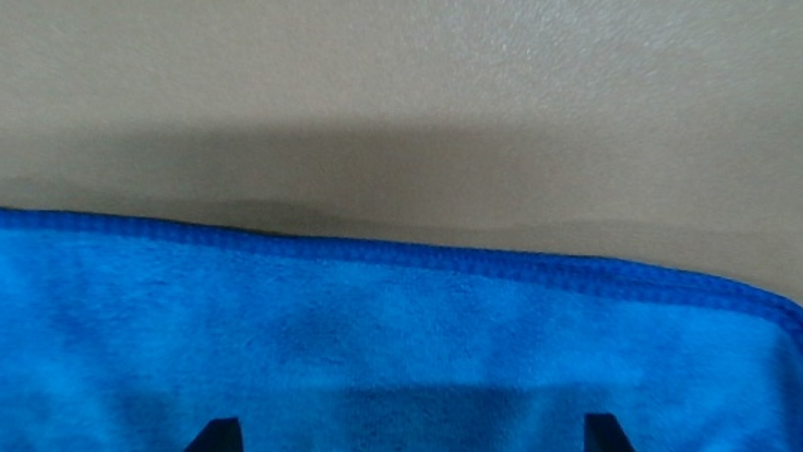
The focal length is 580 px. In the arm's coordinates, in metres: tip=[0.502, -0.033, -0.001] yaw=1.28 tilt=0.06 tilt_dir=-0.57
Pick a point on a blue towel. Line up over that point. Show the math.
Blue towel: at (410, 386)
Going straight down, the gripper lands at: (414, 427)
Gap right in the image ≈ -0.001 m
Gap up in the image ≈ 0.013 m
Image right, in the arm's axes = (cos(yaw), sin(yaw)) = (cos(1.28), sin(1.28)) = (0.287, 0.958)
Image up, in the arm's axes = (-sin(yaw), cos(yaw)) = (-0.958, 0.287)
Move = gap right * image right + gap up * image up = -0.001 * (0.287, 0.958) + 0.013 * (-0.958, 0.287) = (-0.013, 0.003) m
Goal = tip + move = (0.502, -0.033) + (-0.013, 0.003) = (0.489, -0.030) m
Length of the move = sqrt((-0.013)^2 + 0.003^2) = 0.013 m
Lined up to begin with (within 0.02 m)? 0.013 < 0.02, so yes
